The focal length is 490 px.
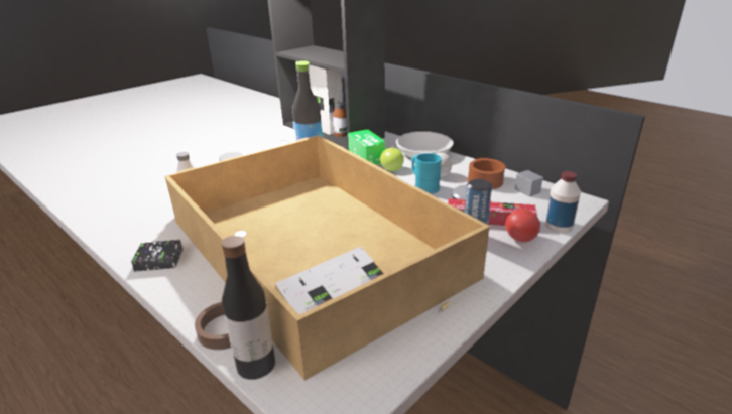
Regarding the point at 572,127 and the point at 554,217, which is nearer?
the point at 554,217

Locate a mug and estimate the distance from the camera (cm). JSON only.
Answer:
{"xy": [427, 171], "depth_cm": 122.4}

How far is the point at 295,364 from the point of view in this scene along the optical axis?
29.51 inches

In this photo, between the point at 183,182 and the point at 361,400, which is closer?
the point at 361,400

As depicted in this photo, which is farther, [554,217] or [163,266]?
[554,217]

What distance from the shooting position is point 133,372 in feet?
6.18

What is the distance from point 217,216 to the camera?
1.18m

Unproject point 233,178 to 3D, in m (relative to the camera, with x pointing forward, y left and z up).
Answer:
(1.203, 0.322, 0.069)

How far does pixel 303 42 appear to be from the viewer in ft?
5.48

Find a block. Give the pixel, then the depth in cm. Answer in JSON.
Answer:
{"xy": [528, 183], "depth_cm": 121.8}

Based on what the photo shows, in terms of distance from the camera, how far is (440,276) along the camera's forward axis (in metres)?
0.85

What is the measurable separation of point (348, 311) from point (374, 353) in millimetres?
97

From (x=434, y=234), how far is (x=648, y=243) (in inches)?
80.50

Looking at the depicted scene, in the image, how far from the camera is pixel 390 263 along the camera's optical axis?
0.99 m

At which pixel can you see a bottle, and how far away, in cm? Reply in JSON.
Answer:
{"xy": [340, 120], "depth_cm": 157.2}

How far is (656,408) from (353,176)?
1370 mm

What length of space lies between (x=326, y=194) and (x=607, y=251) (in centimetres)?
79.6

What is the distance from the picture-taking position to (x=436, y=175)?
4.049 ft

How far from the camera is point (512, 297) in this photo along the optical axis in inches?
35.49

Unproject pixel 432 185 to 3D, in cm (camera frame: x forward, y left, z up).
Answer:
(124.4, -17.0, 5.4)
